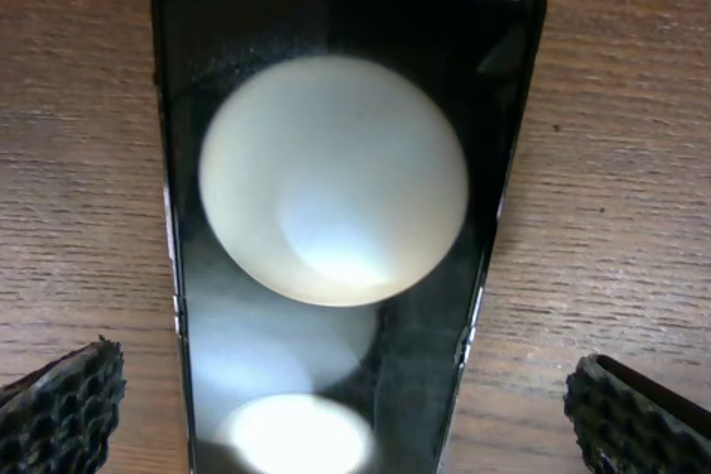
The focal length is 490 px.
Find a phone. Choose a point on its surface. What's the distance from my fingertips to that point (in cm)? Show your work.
Where the fingertips would meet: pixel (351, 377), depth ~ 9.5 cm
Phone: pixel (347, 45), depth ~ 9.1 cm
Forward = object depth - fingertip depth = 9.1 - 9.5 = -0.4 cm
Right of the fingertips ~ -0.1 cm
Down from the fingertips ~ -6.3 cm
Straight-line distance = sqrt(forward**2 + right**2 + down**2) = sqrt((-0.4)**2 + (-0.1)**2 + (-6.3)**2) = 6.3 cm
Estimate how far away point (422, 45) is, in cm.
9.1
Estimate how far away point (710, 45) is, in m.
0.10
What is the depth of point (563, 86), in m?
0.10
